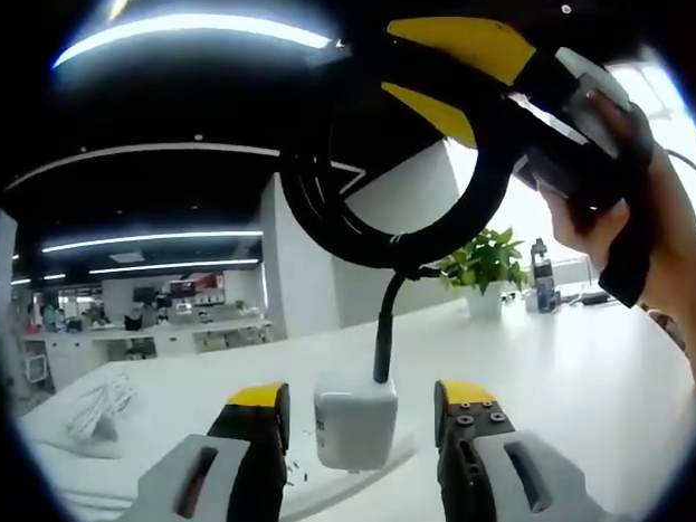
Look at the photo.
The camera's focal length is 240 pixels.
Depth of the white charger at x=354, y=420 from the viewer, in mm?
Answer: The distance from the camera to the white charger at x=354, y=420 is 85 mm.
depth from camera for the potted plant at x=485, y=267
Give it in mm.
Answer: The distance between the camera and the potted plant at x=485, y=267 comes out to 706 mm.
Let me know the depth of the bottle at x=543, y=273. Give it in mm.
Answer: Measured from the camera, the bottle at x=543, y=273 is 568 mm away.
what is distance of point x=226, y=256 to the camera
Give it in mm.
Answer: By my estimate, point x=226, y=256 is 4555 mm from the camera.
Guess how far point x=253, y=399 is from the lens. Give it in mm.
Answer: By my estimate, point x=253, y=399 is 84 mm from the camera.
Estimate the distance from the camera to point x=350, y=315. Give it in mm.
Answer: Point x=350, y=315 appears at a camera distance of 3702 mm.
